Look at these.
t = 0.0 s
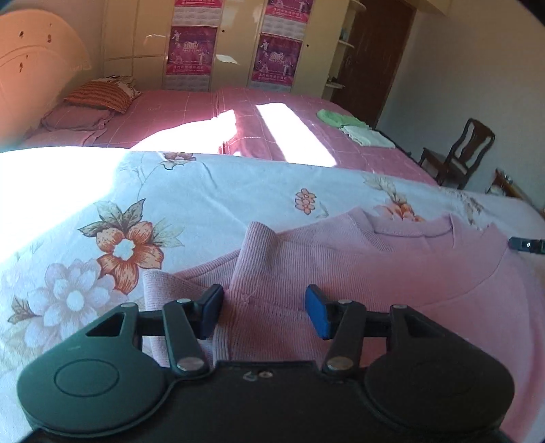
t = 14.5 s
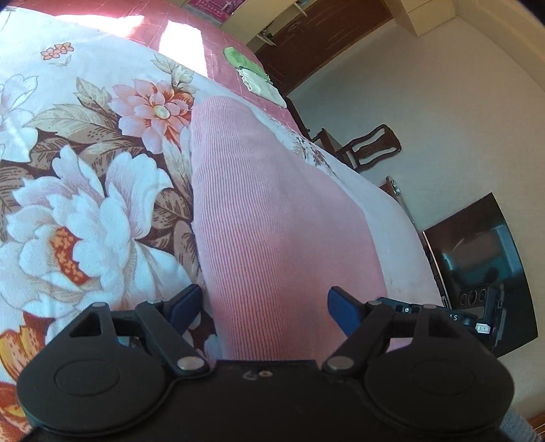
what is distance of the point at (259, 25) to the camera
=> Roughly 172.7 centimetres.
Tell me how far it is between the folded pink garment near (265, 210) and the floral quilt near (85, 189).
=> Roughly 11.0 centimetres.
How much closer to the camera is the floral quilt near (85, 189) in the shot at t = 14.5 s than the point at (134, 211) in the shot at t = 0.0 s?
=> 7.6 centimetres.
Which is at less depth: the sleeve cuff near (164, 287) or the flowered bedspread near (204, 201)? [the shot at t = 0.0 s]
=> The sleeve cuff.
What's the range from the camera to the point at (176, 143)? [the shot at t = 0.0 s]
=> Roughly 85.4 centimetres.
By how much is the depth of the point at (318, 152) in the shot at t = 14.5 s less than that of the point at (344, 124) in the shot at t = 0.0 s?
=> 81.9 centimetres.
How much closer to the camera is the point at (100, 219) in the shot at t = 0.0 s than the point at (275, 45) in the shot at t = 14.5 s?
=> 213.4 centimetres.
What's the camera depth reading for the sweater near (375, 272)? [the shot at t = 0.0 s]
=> Roughly 18.6 centimetres.
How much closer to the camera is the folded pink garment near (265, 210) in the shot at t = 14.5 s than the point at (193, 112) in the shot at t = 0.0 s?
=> 100.5 centimetres.
